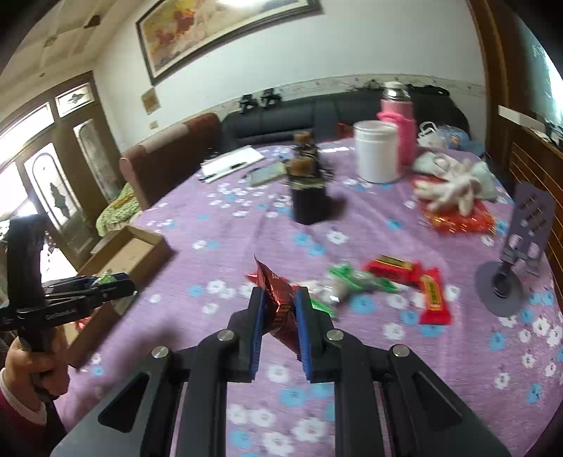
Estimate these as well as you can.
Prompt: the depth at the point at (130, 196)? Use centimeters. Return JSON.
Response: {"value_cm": 206.2}

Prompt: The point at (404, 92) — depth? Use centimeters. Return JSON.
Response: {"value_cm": 31.5}

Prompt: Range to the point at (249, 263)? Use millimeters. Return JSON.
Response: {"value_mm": 288}

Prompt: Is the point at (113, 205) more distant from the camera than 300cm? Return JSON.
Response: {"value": false}

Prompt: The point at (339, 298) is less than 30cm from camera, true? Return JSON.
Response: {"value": true}

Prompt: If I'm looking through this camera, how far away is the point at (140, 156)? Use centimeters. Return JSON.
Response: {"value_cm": 114.9}

